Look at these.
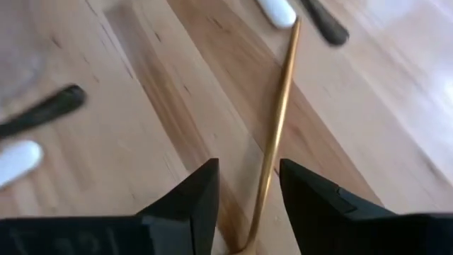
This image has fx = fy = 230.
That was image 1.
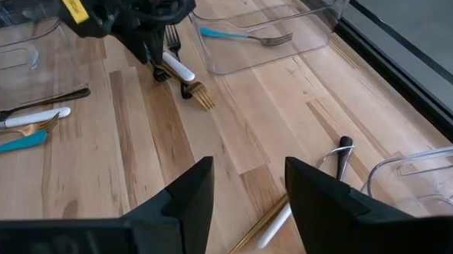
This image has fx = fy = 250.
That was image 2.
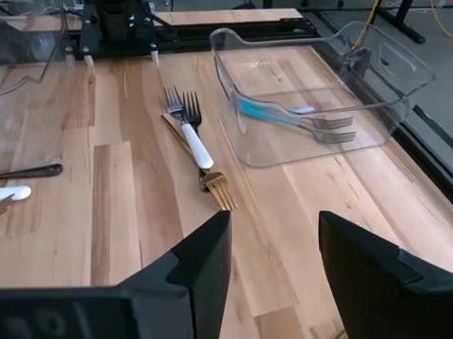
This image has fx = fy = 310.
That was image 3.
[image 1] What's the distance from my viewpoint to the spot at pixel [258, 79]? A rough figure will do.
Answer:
approx. 15cm
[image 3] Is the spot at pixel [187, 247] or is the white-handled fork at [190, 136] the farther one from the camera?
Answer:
the white-handled fork at [190, 136]
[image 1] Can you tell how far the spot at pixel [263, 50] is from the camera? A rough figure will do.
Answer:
approx. 16cm
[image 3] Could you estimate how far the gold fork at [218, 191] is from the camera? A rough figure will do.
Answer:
approx. 35cm
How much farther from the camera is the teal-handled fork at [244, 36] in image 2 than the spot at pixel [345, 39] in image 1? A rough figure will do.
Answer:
29cm
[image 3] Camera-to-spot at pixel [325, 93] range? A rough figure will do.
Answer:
approx. 50cm
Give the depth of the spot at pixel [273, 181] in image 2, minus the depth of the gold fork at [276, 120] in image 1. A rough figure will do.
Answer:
16cm
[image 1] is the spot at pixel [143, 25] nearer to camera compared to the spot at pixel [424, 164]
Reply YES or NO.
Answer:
NO
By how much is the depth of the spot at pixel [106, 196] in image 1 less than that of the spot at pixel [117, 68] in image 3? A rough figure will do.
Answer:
39cm
